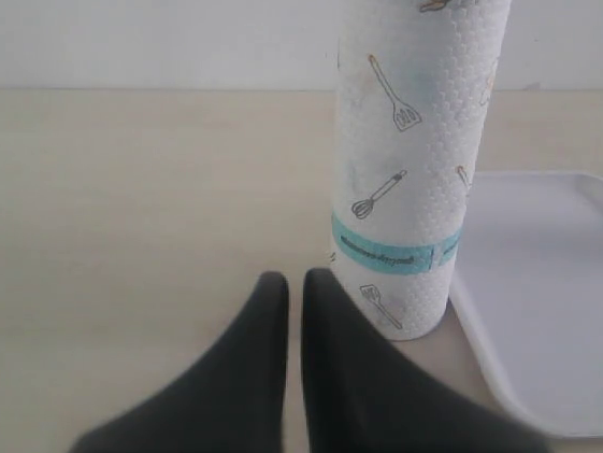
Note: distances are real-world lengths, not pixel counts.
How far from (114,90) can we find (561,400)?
0.582m

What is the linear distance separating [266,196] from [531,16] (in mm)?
402

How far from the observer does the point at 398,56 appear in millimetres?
235

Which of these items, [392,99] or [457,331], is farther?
[457,331]

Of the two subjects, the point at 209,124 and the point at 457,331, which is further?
the point at 209,124

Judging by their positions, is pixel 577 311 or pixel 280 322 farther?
pixel 577 311

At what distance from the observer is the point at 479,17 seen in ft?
0.735

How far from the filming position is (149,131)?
57.0cm

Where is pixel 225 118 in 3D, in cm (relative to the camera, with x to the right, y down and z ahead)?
(-8.8, -12.4, 60.3)

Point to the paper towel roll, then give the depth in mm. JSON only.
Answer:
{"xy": [417, 151], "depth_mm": 261}

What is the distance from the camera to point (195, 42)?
0.626 meters

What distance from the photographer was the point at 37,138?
550 mm

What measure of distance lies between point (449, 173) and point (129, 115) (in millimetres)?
439

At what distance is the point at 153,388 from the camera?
0.314 meters

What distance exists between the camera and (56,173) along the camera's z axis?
496 millimetres

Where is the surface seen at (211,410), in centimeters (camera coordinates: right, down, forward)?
(-1.1, 2.2, 6.4)

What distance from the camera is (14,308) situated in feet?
1.181

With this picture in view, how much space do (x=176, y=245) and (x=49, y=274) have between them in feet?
0.299
